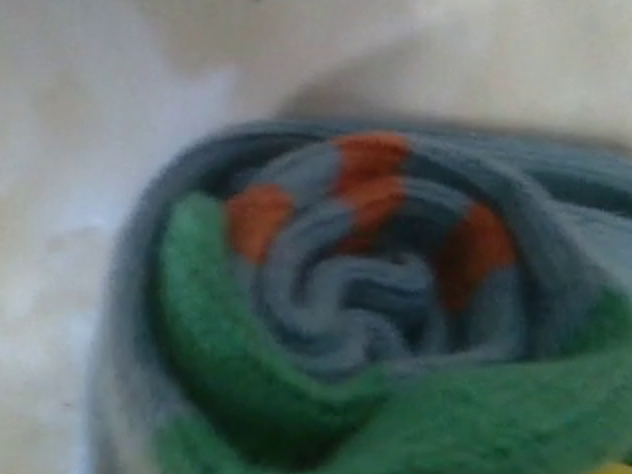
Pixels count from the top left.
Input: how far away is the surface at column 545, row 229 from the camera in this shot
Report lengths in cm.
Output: 9.6cm.
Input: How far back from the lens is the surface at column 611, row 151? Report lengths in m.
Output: 0.130m.
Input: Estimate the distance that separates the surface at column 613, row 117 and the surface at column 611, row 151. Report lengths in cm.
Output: 0.7cm.
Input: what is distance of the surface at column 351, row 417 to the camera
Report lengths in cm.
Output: 7.4cm.
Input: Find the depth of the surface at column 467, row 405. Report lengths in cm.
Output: 7.0cm.
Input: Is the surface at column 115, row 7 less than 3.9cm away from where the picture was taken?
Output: No.
